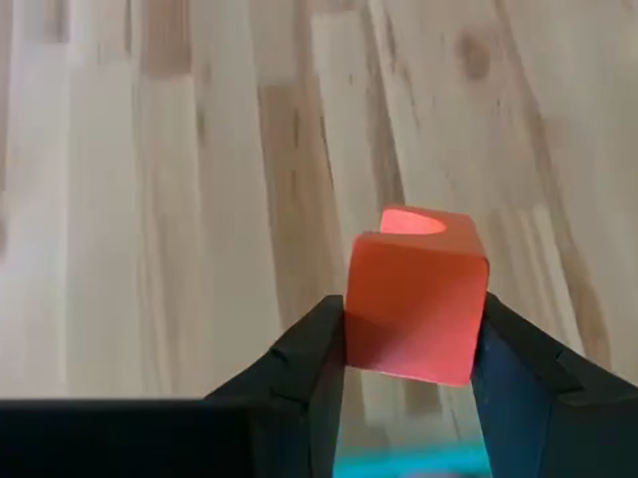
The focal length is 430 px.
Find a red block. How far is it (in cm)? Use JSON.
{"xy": [416, 304], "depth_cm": 9.1}
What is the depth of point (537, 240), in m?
0.269
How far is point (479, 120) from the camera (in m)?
0.289
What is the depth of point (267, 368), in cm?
6.8
